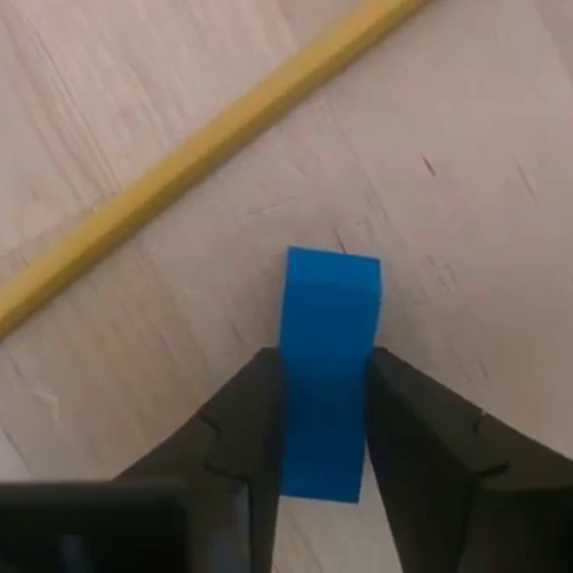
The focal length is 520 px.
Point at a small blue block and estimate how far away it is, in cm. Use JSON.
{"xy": [328, 366], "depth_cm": 9.3}
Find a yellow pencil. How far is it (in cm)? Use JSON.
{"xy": [110, 231], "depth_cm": 8.6}
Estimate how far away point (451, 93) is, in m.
0.084
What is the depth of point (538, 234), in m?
0.087
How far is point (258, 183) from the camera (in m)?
0.085
